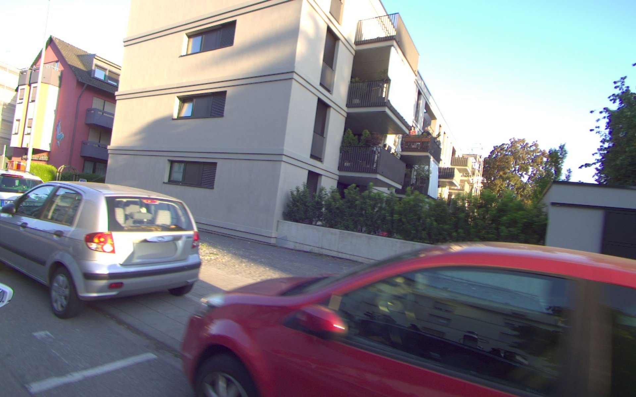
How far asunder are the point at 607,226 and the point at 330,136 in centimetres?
990

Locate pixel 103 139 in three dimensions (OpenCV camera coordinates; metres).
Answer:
(-19.93, -6.06, 30.21)

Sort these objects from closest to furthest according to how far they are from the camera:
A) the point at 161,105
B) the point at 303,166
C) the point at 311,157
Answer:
1. the point at 303,166
2. the point at 311,157
3. the point at 161,105

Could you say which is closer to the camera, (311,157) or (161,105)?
(311,157)

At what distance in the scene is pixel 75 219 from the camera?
146 inches

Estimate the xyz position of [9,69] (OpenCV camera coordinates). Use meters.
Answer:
(-36.83, -15.74, 38.89)

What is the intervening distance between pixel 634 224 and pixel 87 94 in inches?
1420

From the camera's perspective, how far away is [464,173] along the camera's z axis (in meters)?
42.9

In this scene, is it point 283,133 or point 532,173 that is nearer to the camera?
point 283,133

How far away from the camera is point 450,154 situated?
1569 inches

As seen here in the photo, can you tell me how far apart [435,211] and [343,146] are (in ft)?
22.8

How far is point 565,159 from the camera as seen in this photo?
16.0m

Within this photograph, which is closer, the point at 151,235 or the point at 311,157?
the point at 151,235

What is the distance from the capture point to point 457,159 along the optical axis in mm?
40146

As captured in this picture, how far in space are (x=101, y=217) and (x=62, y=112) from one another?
33102mm

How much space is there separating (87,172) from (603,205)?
116 feet

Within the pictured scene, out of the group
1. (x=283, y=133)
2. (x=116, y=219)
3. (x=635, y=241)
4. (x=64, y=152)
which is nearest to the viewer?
(x=116, y=219)

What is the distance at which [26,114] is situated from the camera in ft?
97.2

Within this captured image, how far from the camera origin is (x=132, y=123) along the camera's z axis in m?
17.0

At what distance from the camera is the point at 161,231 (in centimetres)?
403

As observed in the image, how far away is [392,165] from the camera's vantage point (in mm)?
15634

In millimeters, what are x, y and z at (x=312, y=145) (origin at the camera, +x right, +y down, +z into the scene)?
(-282, -2449, 13489)

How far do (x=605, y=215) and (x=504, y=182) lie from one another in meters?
47.3
